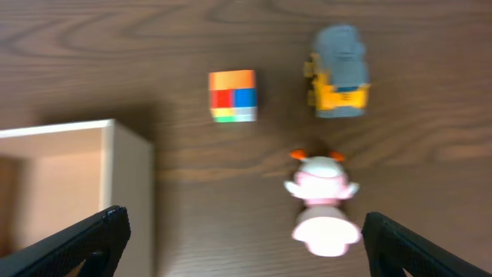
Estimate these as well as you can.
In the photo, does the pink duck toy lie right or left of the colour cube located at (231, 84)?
Right

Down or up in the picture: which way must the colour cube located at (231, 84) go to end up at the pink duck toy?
Down

